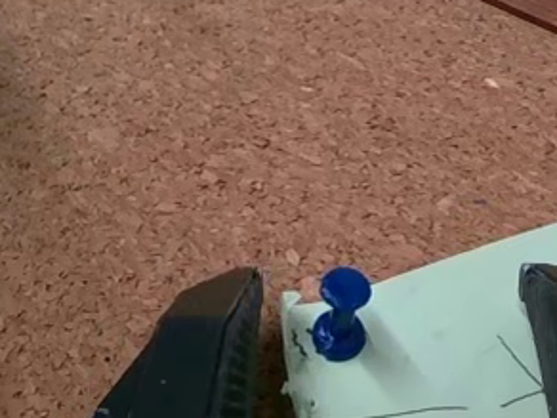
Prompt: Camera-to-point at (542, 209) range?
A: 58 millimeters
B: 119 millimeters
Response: B

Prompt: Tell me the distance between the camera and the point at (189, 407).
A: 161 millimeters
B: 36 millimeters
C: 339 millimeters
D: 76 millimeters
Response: D

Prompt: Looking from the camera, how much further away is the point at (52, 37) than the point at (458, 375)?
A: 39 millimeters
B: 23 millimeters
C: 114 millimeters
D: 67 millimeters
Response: D

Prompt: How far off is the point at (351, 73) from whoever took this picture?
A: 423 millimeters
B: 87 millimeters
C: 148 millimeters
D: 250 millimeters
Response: C

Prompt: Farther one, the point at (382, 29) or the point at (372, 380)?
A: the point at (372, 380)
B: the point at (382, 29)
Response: B

